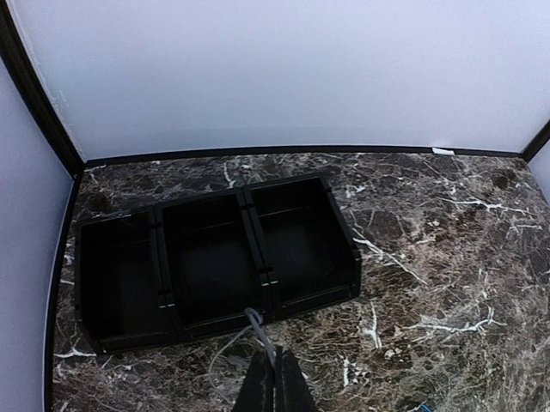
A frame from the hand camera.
depth of the surface at column 130, row 361 - 0.333 meters
nearest pick (the surface at column 346, row 175, the surface at column 191, row 231) - The surface at column 191, row 231
direct distance the surface at column 360, row 396–the surface at column 382, row 212 - 0.303 meters
